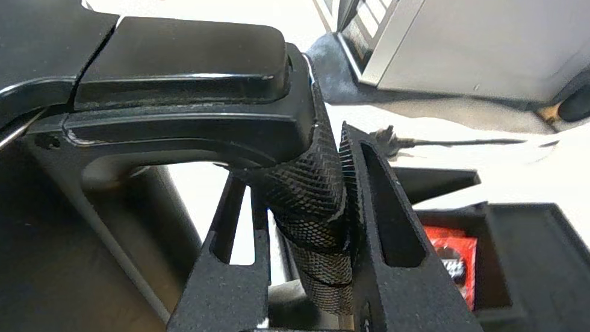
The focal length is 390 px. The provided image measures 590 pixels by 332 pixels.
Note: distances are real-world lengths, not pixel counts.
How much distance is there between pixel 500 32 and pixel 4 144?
52.2 centimetres

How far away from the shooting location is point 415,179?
347 millimetres

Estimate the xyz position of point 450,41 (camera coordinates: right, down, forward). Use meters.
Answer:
(0.181, -0.146, 0.462)

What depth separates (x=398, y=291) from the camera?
0.07 meters

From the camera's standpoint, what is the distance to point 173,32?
91mm

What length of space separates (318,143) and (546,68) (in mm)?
589

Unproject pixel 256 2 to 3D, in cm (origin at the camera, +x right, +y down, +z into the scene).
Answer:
(-6.7, -27.9, 66.0)

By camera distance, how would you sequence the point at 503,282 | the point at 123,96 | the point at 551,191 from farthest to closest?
the point at 551,191, the point at 503,282, the point at 123,96

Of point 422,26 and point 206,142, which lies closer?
point 206,142

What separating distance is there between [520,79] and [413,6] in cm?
23.9

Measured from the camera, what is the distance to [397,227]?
9.5 cm

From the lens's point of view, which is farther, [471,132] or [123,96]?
[471,132]

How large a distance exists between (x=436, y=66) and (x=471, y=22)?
0.209 ft

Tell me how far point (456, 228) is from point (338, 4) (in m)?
0.33

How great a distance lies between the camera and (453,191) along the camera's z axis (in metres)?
0.36

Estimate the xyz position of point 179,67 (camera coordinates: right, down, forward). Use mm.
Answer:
(-24, -20, 78)

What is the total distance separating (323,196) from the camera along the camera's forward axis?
0.09m

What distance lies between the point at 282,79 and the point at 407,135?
0.41 m

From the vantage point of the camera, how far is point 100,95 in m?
0.08

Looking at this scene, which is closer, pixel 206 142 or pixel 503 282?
pixel 206 142

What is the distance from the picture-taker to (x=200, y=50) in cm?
8.4

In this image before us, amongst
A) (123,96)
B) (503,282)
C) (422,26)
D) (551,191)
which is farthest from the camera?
(551,191)

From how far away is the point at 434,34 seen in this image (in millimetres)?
446
